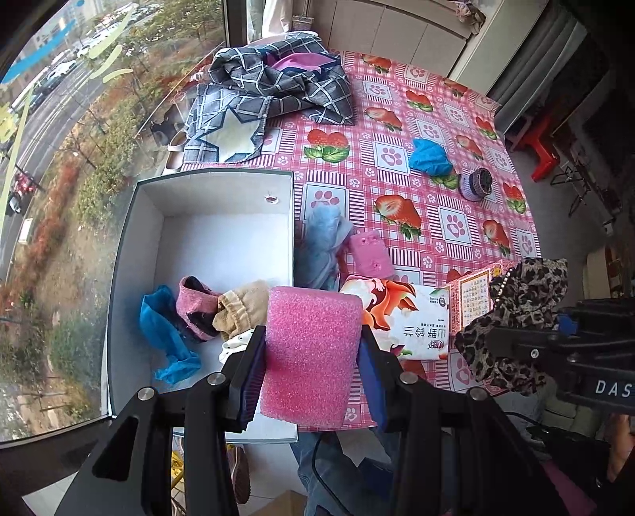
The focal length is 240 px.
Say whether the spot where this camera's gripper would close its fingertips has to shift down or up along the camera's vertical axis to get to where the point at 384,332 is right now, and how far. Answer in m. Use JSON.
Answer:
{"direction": "down", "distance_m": 0.033}

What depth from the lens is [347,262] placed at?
341 millimetres

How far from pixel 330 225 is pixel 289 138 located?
0.206 meters

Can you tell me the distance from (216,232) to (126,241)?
13.4cm

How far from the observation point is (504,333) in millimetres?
108

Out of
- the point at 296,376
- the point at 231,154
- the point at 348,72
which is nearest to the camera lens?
the point at 296,376

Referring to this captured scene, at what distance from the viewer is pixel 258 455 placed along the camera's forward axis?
688mm

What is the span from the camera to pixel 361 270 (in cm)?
32.0

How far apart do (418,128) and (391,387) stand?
1.868ft

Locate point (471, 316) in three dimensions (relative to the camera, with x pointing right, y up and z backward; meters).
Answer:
(0.194, -0.055, -0.246)

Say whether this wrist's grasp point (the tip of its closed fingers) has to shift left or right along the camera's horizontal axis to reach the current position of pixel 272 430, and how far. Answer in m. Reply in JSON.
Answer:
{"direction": "left", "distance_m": 0.039}

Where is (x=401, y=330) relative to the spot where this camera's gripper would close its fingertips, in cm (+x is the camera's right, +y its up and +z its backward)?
(10.1, -3.2, -12.6)

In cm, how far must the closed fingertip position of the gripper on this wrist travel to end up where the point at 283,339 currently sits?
2.9

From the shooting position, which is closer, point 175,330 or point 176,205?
point 175,330

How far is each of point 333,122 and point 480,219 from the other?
0.353 m

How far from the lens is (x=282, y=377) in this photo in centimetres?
10.5

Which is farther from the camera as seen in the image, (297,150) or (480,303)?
(297,150)

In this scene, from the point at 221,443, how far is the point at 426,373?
0.338m

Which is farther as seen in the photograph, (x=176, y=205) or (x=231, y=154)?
(x=231, y=154)

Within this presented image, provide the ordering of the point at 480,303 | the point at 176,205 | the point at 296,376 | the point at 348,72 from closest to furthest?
the point at 296,376, the point at 480,303, the point at 176,205, the point at 348,72

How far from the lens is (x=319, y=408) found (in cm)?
10.5

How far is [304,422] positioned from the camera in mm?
105

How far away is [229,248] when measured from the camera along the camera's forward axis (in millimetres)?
323

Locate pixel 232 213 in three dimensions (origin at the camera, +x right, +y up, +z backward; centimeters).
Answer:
(-11.6, 8.4, -33.6)

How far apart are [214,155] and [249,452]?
3.019ft

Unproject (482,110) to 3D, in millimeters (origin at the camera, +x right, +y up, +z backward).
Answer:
(536, 504, -493)

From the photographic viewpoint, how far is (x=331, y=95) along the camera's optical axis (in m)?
0.371
